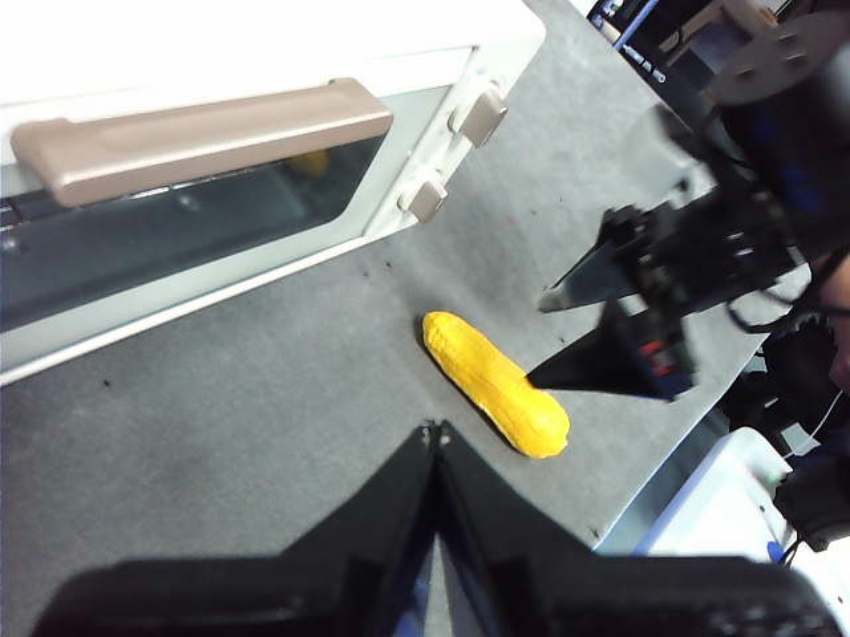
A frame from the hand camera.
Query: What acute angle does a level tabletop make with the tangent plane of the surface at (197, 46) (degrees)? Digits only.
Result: 9
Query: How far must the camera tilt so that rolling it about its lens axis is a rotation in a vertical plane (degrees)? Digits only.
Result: 47
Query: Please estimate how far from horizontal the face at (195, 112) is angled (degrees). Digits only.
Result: 21
